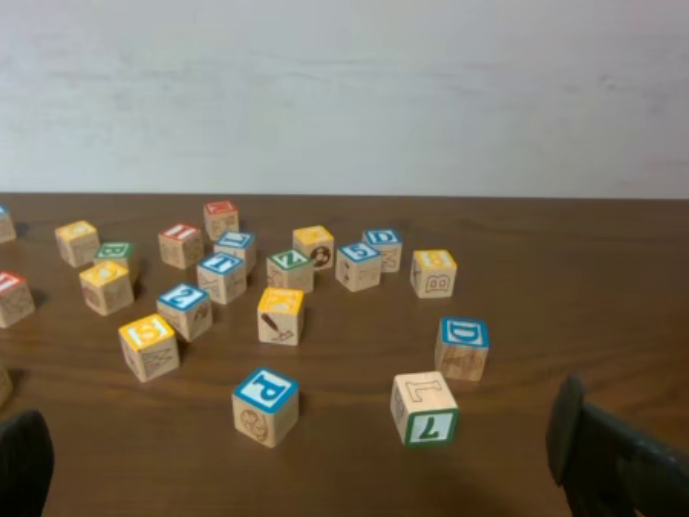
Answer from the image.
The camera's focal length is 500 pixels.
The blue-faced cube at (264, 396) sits 19.7 cm from the gripper's fingertips.
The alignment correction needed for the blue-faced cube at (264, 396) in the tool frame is 1.9 cm to the left and 11.3 cm down.
